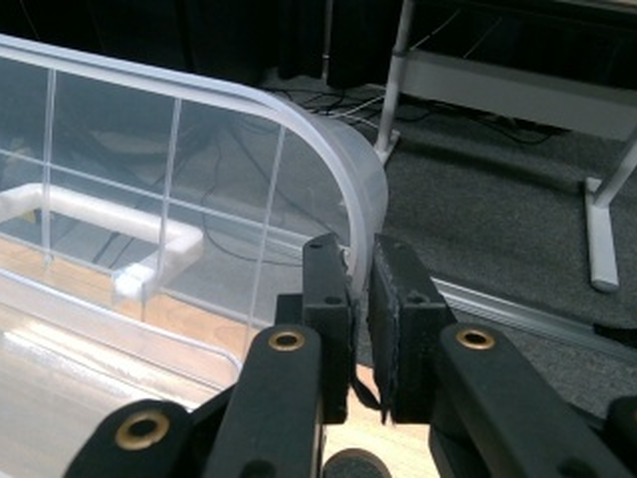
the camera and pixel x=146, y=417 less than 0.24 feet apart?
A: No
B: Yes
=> B
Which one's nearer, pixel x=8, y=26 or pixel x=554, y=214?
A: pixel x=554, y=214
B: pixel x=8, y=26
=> B
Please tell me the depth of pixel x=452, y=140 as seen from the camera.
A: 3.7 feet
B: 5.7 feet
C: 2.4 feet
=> B
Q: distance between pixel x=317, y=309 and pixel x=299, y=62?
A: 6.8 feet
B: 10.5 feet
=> A
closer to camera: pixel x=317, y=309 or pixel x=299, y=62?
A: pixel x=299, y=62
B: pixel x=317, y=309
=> B
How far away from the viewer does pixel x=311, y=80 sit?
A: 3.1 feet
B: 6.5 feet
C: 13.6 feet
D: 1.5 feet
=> B
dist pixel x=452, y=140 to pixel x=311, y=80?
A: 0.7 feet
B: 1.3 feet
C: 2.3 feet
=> C
